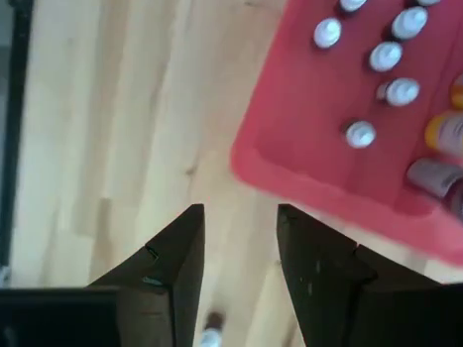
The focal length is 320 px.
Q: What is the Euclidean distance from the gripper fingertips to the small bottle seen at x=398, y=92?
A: about 17.8 cm
